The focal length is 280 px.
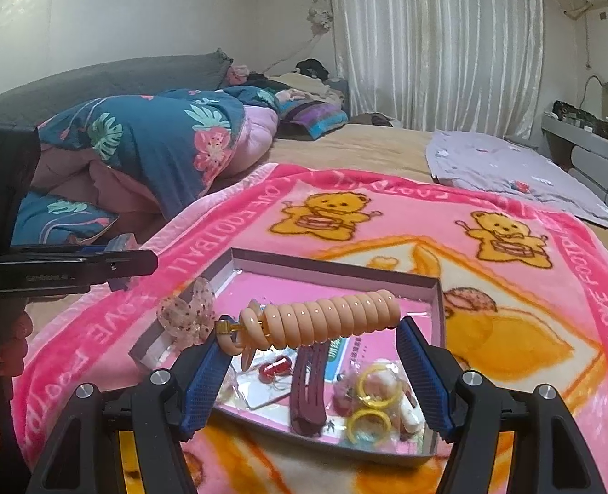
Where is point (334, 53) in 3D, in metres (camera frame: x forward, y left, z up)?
(2.262, -0.271, 1.877)

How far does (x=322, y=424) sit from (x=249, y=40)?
9.723ft

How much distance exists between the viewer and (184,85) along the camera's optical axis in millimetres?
1487

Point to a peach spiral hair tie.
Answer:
(328,323)

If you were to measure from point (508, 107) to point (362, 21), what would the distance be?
158.4 cm

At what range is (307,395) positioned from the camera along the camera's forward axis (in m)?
0.226

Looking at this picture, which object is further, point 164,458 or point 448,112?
point 448,112

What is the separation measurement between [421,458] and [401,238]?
0.380 metres

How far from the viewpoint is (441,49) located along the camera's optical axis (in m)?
1.841

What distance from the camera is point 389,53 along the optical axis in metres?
2.065

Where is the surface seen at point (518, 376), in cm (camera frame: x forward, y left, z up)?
(21.8, -23.4, -14.3)

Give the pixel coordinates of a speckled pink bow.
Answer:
[190,316]

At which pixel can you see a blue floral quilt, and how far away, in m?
[144,146], 0.468 m

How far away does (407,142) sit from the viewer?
3.880 feet

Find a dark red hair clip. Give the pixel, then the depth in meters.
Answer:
(307, 389), 0.233 meters

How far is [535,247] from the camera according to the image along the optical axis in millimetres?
414

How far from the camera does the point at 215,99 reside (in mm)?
709

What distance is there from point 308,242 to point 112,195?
0.469 meters

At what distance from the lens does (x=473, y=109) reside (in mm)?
2056

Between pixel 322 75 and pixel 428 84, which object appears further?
pixel 322 75
